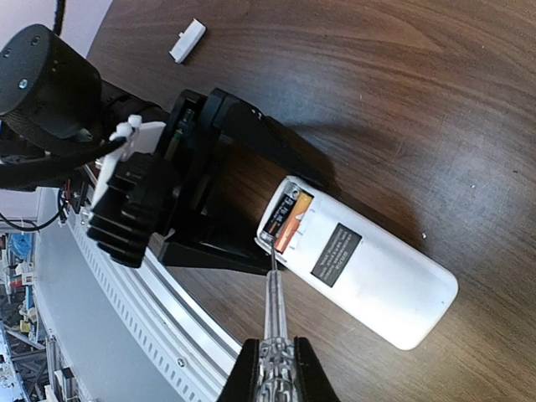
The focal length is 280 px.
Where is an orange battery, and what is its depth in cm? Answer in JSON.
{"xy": [304, 201], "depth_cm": 18.0}
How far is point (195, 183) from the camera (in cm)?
17.6
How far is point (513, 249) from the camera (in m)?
0.123
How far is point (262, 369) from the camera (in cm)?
7.0
